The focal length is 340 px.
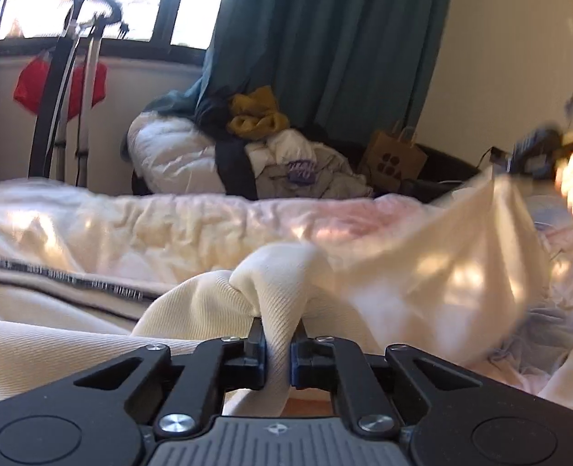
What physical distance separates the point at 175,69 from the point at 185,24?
0.282 metres

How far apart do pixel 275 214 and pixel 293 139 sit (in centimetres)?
69.2

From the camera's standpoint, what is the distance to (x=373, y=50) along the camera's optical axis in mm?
1633

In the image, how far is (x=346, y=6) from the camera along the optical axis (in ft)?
4.707

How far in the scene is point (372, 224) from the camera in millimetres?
564

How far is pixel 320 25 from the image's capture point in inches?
55.92

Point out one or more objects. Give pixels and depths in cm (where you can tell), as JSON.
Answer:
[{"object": "bed", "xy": [46, 216], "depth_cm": 31.0}, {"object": "cream garment", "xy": [274, 275]}]

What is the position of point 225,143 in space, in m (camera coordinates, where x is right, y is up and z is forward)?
(-0.200, 0.296, 1.087)

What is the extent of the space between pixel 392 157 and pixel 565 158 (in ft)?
4.265

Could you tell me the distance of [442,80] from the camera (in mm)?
1757

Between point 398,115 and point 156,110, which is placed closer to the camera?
point 156,110

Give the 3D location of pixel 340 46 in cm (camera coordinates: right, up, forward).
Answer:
(27.3, 94.1, 151.3)

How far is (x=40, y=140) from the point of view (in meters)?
0.588

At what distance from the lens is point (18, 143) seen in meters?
1.076

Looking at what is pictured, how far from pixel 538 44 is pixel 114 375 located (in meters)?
2.012

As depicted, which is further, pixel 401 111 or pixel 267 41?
pixel 401 111

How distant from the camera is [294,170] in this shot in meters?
1.117

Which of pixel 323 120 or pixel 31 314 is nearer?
pixel 31 314
